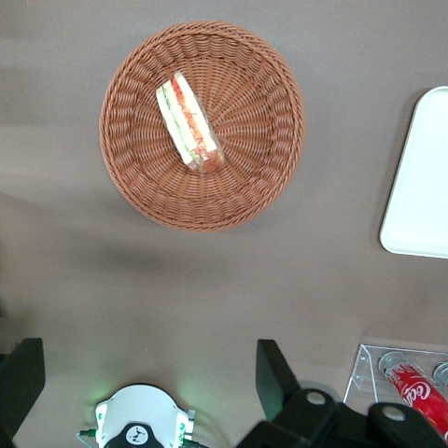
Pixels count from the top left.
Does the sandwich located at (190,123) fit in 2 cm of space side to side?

nope

